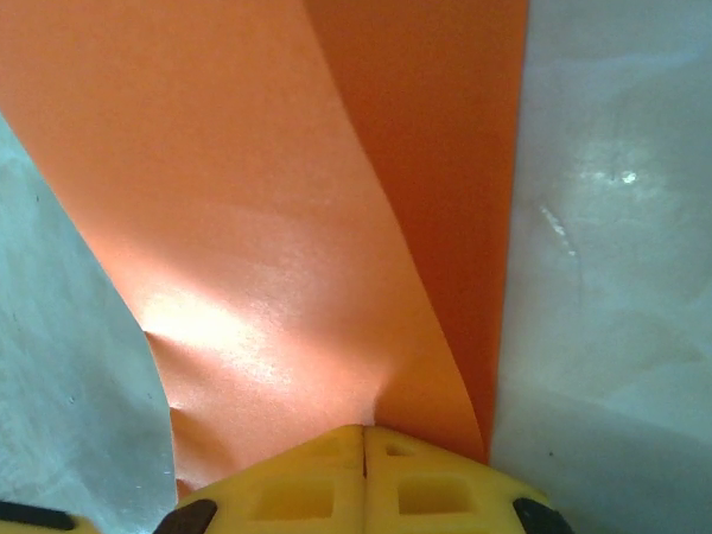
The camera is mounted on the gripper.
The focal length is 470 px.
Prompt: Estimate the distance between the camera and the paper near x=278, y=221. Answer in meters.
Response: 0.091 meters

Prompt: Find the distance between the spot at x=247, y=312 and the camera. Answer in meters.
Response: 0.105 meters

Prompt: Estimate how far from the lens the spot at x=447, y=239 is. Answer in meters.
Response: 0.071 meters

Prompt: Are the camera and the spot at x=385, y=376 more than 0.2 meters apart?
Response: No

